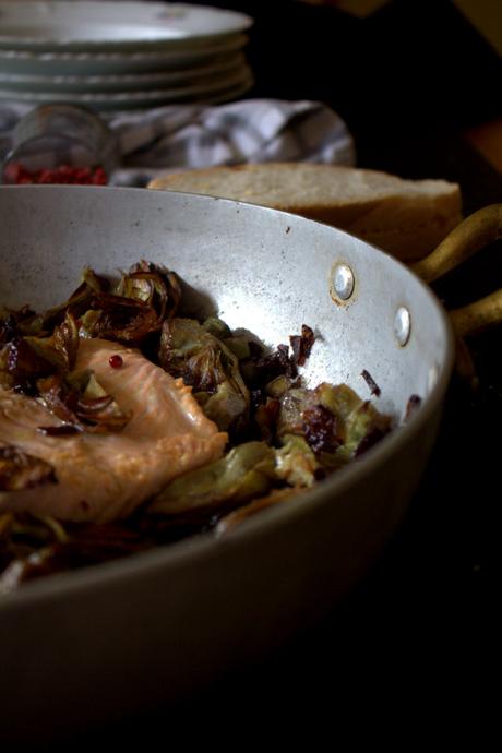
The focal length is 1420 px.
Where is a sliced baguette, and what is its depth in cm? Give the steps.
Pixel: (338, 200)
Opposite edges: (153, 180), (458, 219)
Size in pixels = sqrt((458 - 153)^2 + (219 - 180)^2) = 307 px
Physical size: about 17.8 cm
Depth = focal length * physical size / size in pixels = 1420 * 17.8 / 307 = 82.3 cm
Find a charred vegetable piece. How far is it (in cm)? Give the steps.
Pixel: (220, 481)
Opposite edges: (148, 511), (274, 459)
Size in pixels = sqrt((274 - 148)^2 + (511 - 459)^2) = 136 px
Physical size: about 5.0 cm
Depth = focal length * physical size / size in pixels = 1420 * 5.0 / 136 = 52.2 cm
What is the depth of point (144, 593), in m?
0.396
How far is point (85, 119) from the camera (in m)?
0.898
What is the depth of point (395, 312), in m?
0.541
